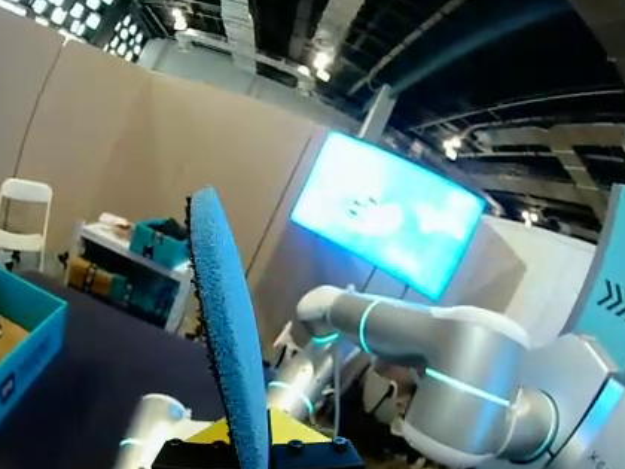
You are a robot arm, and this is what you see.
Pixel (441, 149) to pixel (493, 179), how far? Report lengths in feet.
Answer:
Around 4.8 feet.
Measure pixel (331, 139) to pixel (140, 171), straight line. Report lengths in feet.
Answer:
Around 5.0 feet.
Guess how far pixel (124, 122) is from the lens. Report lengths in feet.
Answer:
Around 7.4 feet.
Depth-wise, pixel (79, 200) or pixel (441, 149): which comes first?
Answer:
Pixel (79, 200).
